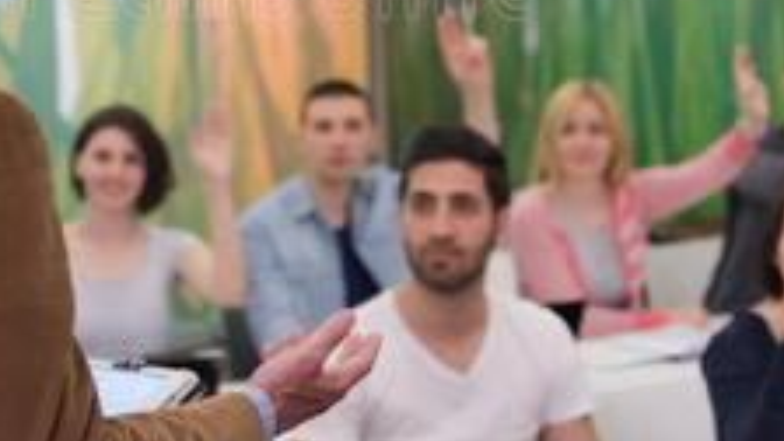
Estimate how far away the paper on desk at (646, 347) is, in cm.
485.2
